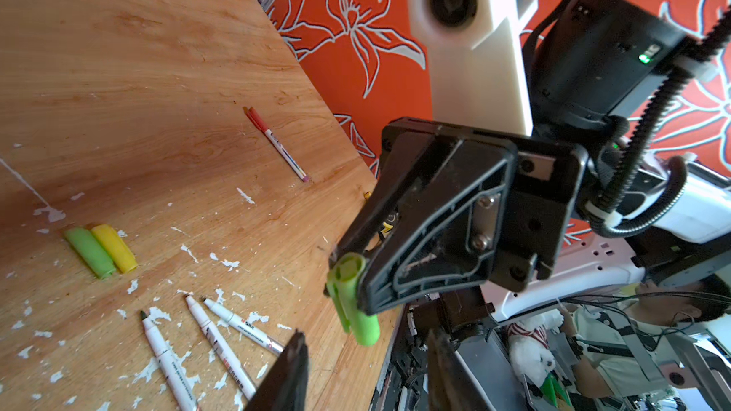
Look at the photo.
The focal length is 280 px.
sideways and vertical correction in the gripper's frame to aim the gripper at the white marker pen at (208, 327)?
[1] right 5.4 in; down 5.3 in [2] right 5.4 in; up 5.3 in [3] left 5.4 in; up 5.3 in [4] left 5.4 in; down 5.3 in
[4] left 5.4 in; down 5.3 in
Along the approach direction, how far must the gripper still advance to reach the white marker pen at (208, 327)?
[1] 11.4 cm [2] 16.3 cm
[1] 11.4 cm
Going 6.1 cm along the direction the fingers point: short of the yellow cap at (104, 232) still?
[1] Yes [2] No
[1] Yes
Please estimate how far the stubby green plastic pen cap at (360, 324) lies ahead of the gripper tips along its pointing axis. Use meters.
0.011 m.
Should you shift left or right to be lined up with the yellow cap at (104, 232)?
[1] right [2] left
[2] left
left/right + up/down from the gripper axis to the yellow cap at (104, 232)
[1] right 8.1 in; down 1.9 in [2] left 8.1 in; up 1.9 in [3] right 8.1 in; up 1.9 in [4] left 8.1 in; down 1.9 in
[4] left 8.1 in; down 1.9 in
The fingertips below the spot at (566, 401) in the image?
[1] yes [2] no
[2] no
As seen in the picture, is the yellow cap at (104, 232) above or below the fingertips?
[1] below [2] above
[2] above
